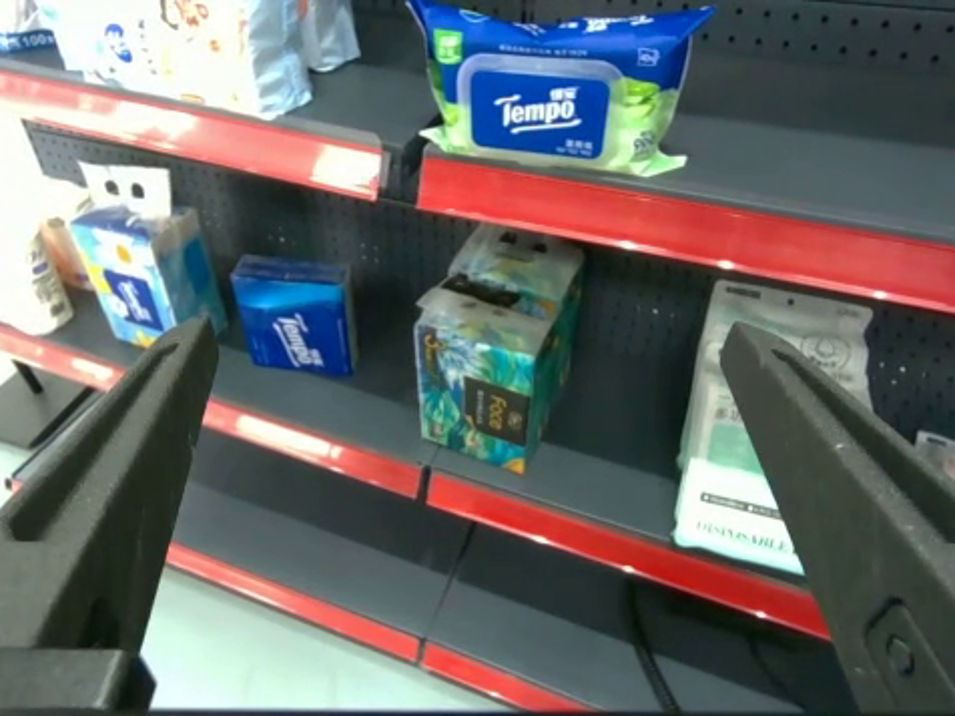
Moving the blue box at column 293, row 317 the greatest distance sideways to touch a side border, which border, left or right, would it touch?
right

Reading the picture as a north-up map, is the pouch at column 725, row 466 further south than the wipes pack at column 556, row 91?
yes

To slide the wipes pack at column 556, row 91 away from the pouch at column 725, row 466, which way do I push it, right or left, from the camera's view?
left

